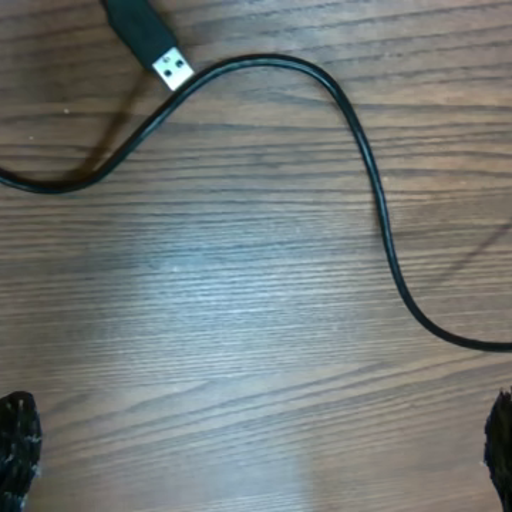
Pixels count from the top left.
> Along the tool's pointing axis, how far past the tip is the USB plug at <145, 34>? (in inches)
4.7 in
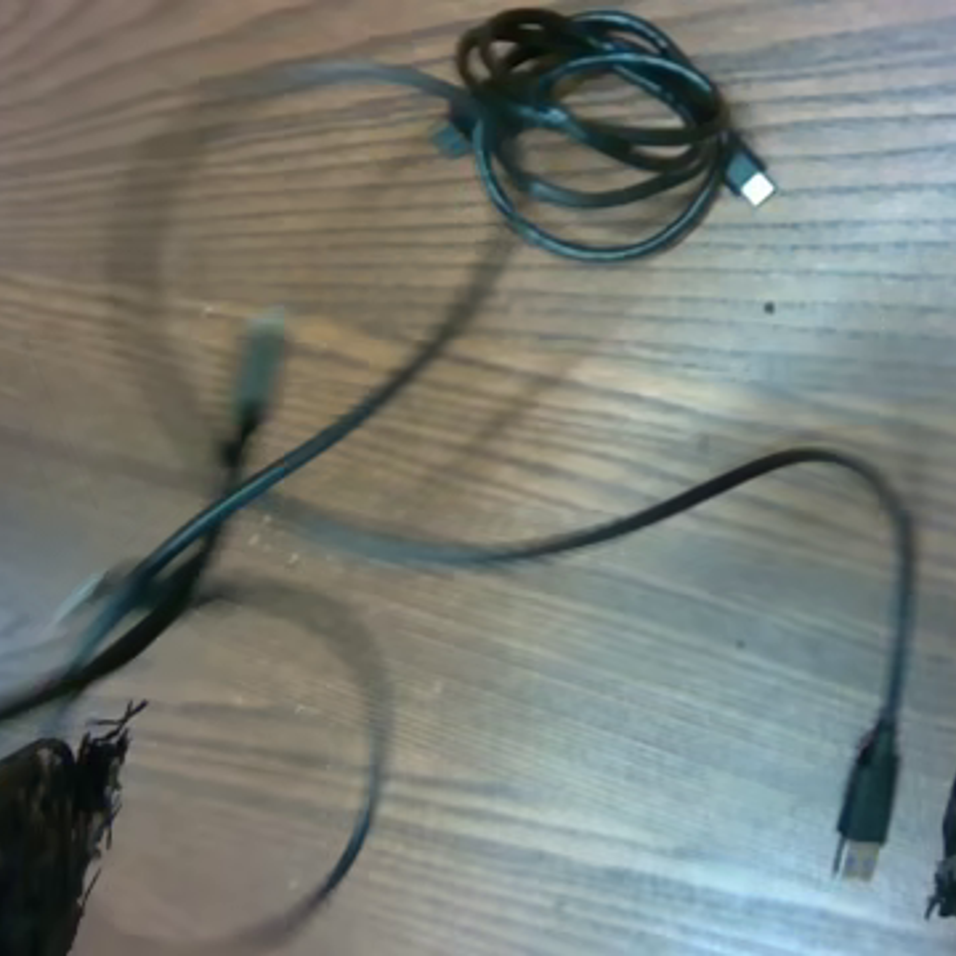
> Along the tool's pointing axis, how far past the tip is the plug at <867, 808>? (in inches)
5.3 in
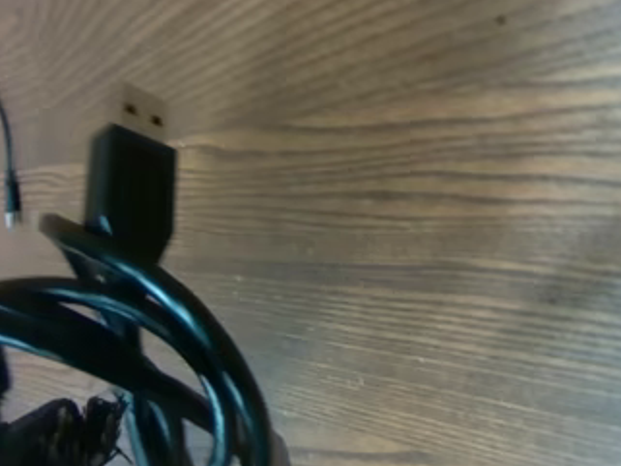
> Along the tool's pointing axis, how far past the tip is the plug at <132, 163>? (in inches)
1.9 in
